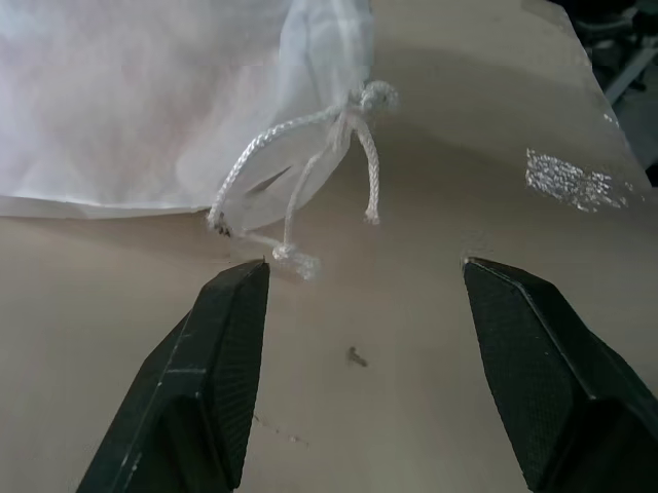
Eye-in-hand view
What depth would a depth sensor at the camera report for the surface at (x=535, y=368)?
Answer: 69mm
distance camera the surface at (x=254, y=302)
Answer: 84mm
Give me the depth of the surface at (x=552, y=359).
Answer: 64mm
distance from the surface at (x=552, y=359) to the surface at (x=78, y=219)?
Answer: 150mm
does the camera sit more than 150mm from the surface at (x=577, y=349)
Answer: no
Quick one: depth of the surface at (x=78, y=219)?
Answer: 143mm
how far away is the surface at (x=562, y=475) from the camera in this shot
Answer: 63mm
Give me the range from the camera to the surface at (x=243, y=368).
Answer: 74mm
